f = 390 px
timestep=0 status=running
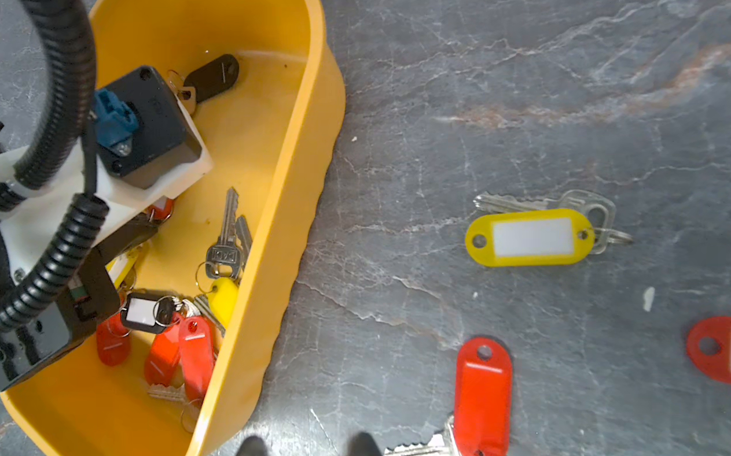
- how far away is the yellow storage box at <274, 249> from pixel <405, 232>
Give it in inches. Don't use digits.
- three inches
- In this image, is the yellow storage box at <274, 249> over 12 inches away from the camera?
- no
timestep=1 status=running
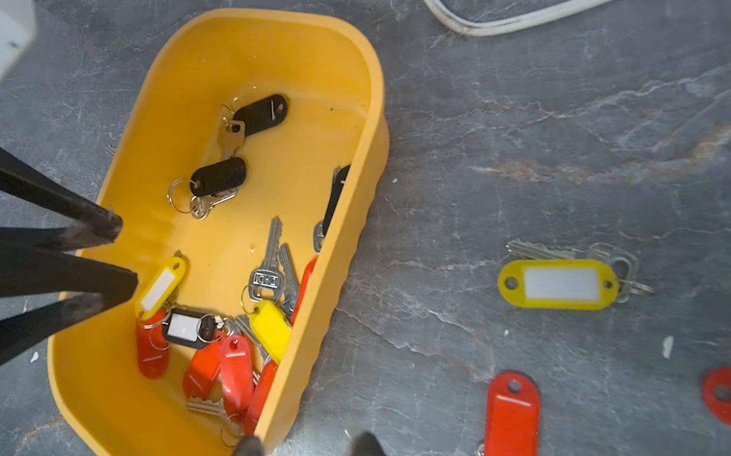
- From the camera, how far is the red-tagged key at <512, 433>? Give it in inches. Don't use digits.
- eight inches
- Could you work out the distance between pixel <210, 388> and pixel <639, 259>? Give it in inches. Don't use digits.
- ten inches
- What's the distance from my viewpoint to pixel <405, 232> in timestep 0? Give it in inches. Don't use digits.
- eight inches
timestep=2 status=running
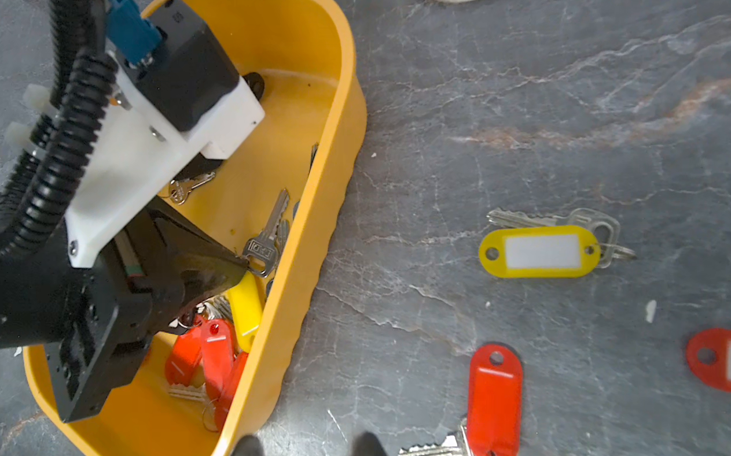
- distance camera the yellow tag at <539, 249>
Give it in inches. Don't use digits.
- eight inches
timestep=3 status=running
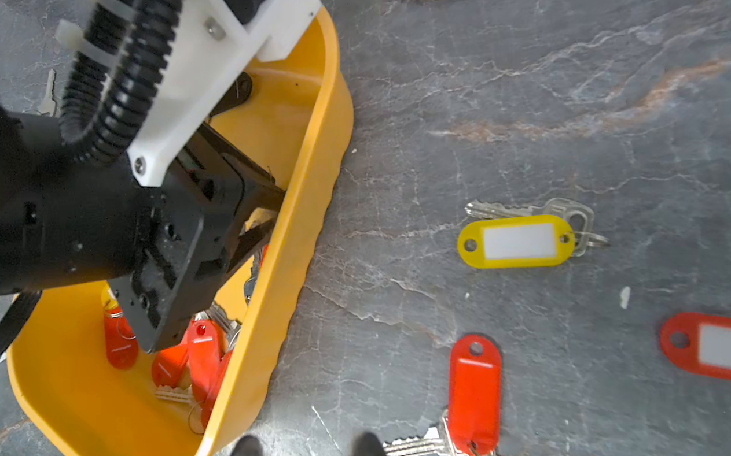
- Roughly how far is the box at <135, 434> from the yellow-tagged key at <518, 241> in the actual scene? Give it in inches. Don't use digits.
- nine inches
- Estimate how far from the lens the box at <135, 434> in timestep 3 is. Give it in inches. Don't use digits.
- eight inches
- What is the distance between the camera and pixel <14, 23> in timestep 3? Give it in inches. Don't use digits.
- fifteen inches
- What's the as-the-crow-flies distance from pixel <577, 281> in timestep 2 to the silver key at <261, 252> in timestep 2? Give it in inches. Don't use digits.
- seven inches
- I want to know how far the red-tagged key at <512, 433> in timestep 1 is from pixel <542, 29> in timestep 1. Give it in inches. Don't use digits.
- eight inches
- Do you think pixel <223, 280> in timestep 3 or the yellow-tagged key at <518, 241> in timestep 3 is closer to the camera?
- pixel <223, 280> in timestep 3
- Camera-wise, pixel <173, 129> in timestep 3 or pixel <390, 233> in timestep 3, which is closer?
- pixel <173, 129> in timestep 3
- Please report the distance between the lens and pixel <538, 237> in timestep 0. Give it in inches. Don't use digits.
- seven inches
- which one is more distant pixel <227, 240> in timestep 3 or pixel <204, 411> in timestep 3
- pixel <204, 411> in timestep 3
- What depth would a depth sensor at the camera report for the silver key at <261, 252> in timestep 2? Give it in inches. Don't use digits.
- nine inches
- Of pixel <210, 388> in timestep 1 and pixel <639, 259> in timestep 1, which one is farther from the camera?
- pixel <210, 388> in timestep 1
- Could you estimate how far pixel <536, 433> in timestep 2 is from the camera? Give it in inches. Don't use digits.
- seven inches
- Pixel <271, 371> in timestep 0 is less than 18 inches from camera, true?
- yes
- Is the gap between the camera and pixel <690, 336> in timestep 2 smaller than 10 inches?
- yes
